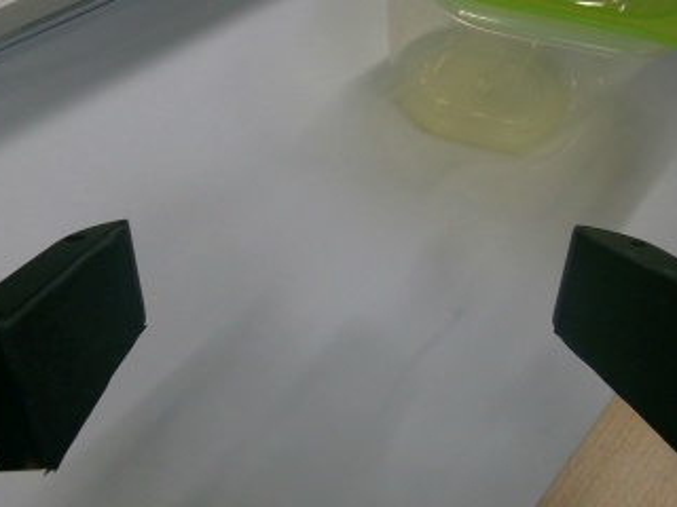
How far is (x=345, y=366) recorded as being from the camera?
12.7 centimetres

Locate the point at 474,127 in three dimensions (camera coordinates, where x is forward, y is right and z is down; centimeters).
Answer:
(17.7, 5.2, -4.8)

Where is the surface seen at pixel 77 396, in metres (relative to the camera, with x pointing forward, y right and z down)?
(0.074, -0.043, 0.024)

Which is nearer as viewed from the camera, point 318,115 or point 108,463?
point 108,463

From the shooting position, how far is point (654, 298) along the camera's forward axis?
7.3cm

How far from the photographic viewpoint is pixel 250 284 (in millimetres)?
137

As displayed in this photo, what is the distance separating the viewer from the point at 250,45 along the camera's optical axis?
18.9cm

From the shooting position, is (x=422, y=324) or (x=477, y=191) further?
(x=477, y=191)

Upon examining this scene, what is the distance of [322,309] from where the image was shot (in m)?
0.135

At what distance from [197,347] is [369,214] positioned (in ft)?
0.224

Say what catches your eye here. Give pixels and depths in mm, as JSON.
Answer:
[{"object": "tub", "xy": [491, 79], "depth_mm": 192}]

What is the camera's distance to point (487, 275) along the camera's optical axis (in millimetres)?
146

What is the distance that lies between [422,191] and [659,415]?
0.332ft

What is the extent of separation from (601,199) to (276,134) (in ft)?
0.388

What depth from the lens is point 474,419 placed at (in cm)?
12.4

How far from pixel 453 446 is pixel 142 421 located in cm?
8.0

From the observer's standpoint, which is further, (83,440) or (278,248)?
(278,248)

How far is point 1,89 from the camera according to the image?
0.165m
